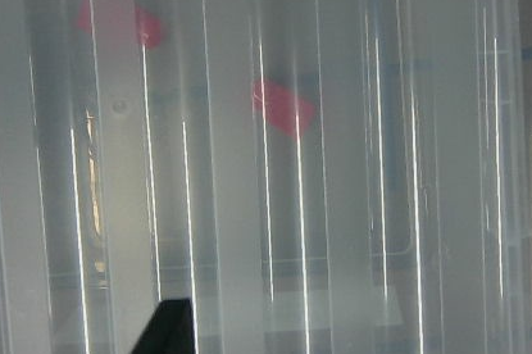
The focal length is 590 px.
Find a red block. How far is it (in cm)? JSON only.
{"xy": [286, 110], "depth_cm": 31.5}
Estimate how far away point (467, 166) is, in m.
0.318
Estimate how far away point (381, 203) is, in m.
0.319
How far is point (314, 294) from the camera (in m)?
0.322
